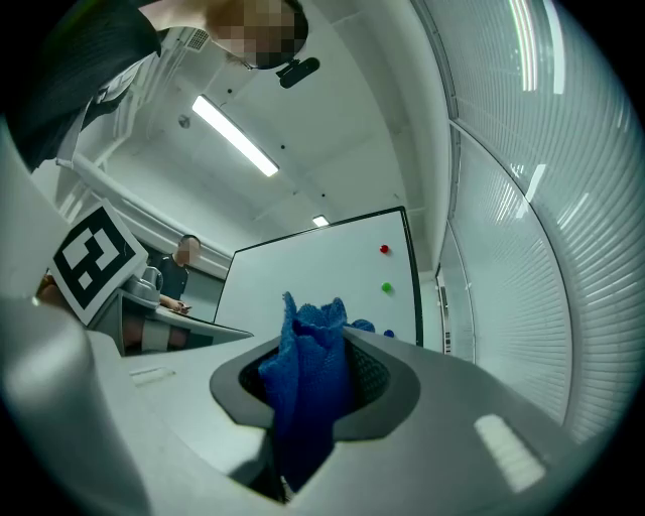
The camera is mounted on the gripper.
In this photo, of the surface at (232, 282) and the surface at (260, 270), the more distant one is the surface at (232, 282).
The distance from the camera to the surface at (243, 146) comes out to 1.457 m.
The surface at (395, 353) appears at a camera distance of 0.065 m.
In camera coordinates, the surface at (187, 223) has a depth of 2.131 m.
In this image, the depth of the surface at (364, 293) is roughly 0.493 m.
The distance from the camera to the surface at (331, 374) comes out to 0.077 m.
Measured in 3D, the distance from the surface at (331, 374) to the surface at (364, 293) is 0.449 m.
